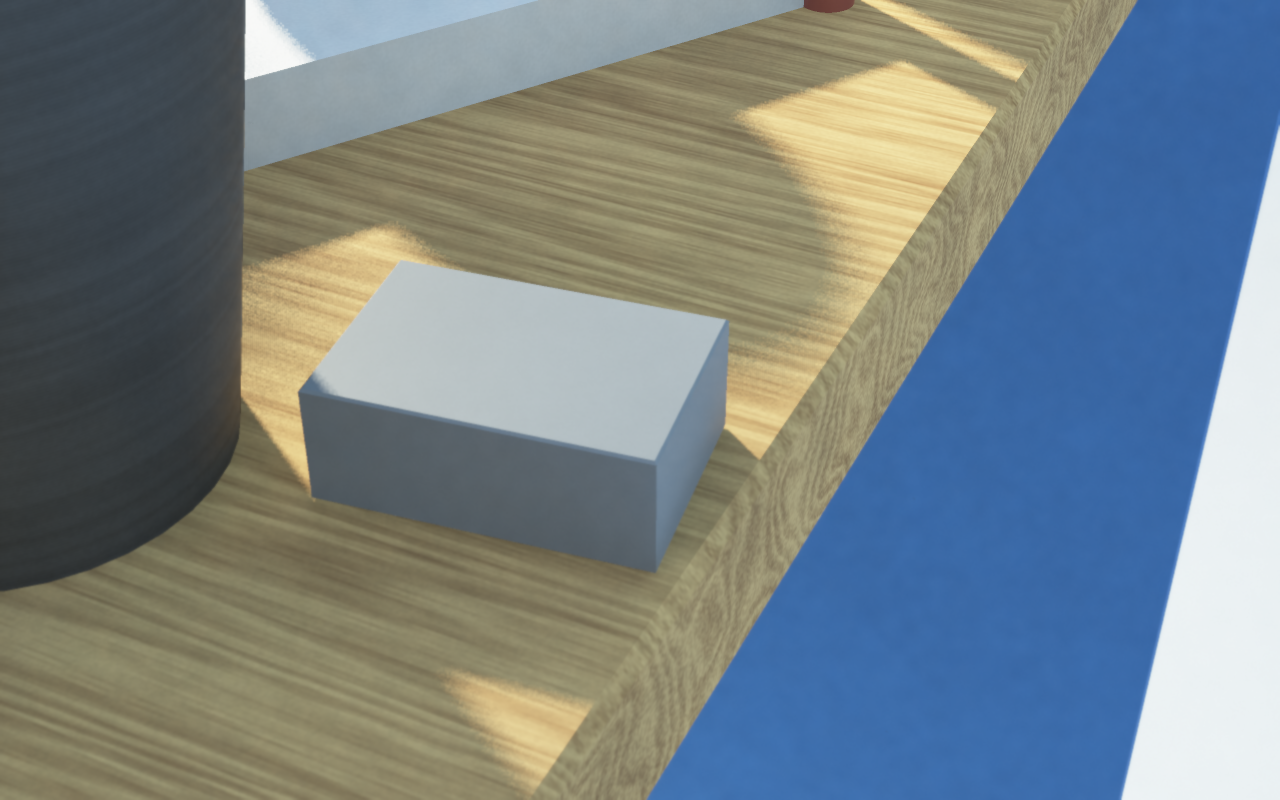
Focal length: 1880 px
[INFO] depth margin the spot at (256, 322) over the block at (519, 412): 50 millimeters.
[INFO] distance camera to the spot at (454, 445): 246 millimeters.
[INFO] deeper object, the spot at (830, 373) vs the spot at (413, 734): The spot at (830, 373).
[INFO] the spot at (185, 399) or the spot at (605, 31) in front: The spot at (185, 399).
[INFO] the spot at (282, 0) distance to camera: 347 millimeters.
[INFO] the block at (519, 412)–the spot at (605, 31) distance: 136 millimeters.
